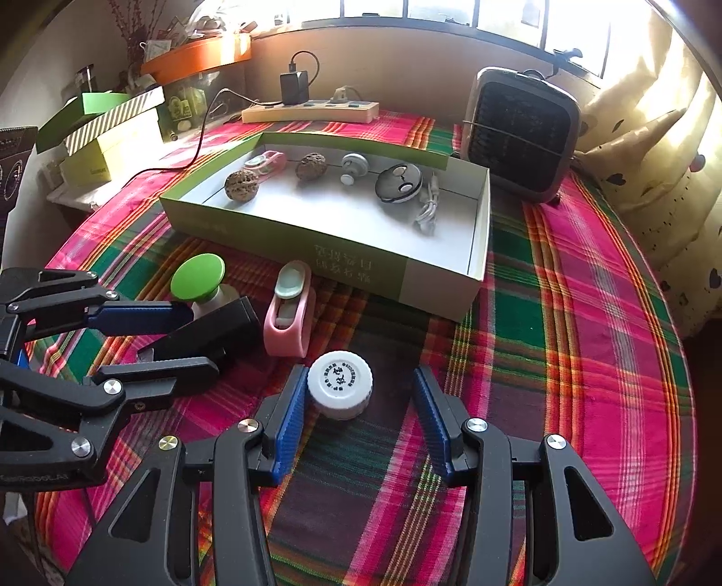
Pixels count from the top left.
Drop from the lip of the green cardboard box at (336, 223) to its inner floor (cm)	3
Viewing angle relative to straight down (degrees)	40
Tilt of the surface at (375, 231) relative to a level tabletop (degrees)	2
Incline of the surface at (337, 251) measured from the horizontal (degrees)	89
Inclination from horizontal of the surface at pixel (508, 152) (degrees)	84
